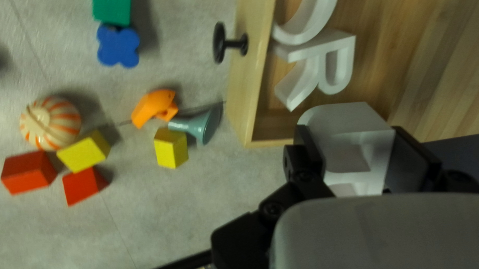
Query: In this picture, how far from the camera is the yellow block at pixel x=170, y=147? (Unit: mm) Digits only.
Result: 331
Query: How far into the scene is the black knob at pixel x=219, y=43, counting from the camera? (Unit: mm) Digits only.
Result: 200
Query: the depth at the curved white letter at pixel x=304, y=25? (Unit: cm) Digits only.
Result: 22.1
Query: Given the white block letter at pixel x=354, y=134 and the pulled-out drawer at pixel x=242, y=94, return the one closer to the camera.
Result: white block letter
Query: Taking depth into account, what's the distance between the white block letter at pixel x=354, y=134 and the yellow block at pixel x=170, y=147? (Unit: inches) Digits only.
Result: 9.4
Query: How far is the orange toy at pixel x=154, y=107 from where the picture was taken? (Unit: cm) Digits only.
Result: 30.9
